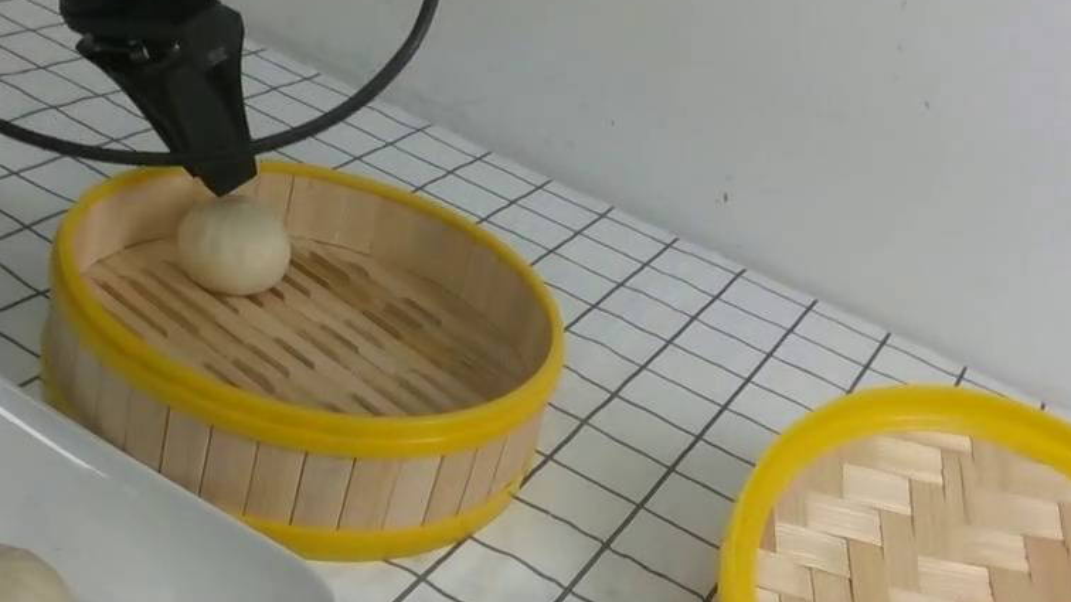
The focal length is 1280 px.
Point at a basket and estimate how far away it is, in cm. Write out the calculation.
Position in the image: (333, 359)
Edges: (74, 210), (526, 469)
Apparent span = sqrt((526 - 74)^2 + (469 - 210)^2) = 521 px
True span: about 22.3 cm
Distance from the camera = focal length * true span / apparent span = 1280 * 22.3 / 521 = 54.8 cm
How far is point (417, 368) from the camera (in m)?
0.580
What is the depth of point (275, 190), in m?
0.638
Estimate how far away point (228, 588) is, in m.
0.463
